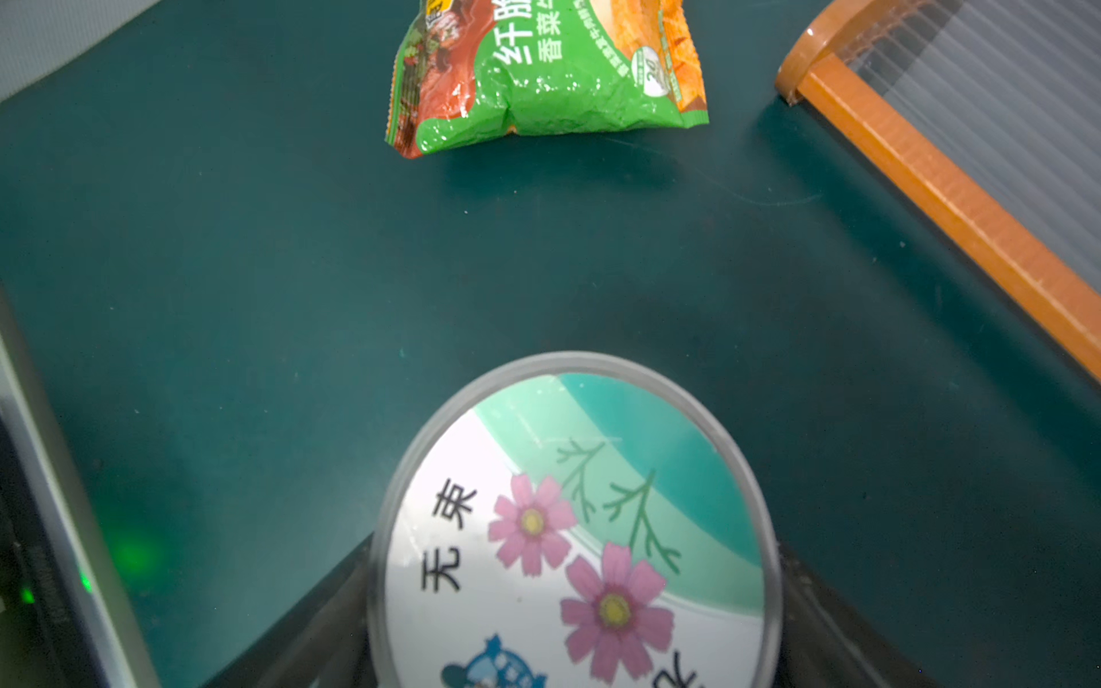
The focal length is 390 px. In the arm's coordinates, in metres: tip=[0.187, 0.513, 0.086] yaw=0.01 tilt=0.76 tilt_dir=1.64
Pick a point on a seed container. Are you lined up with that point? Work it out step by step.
Seed container: at (573, 505)
Where the gripper would land if lowered straight down: (566, 554)
Error right in the picture ~ 0.003 m
Error up in the picture ~ 0.013 m
Picture right, in the arm's axes = (cos(yaw), sin(yaw)) = (cos(0.01), sin(0.01)) = (1.000, 0.010)
Picture up, in the arm's axes = (-sin(yaw), cos(yaw)) = (-0.010, 1.000)
Move = error right * picture right + error up * picture up = 0.003 * (1.000, 0.010) + 0.013 * (-0.010, 1.000) = (0.003, 0.013) m
Goal = tip + move = (0.187, 0.513) + (0.003, 0.013) = (0.190, 0.526) m
Length of the move = sqrt(0.003**2 + 0.013**2) = 0.013 m
Lined up (within 0.02 m)? 0.013 < 0.02, so yes
